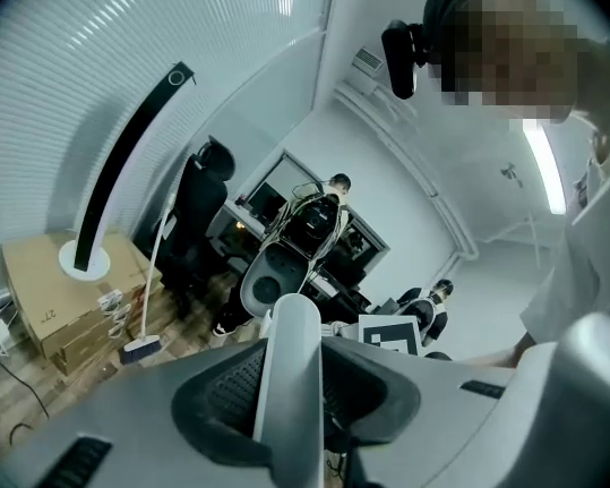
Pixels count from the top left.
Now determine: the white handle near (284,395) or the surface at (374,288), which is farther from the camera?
Farther: the surface at (374,288)
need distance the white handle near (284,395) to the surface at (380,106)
That's roughly 285cm.
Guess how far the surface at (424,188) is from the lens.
223cm from the camera.
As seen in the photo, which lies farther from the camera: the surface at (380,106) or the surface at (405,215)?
Farther: the surface at (405,215)
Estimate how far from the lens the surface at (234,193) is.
The camera is 200cm from the surface at (234,193).
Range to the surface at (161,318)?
89cm or so.
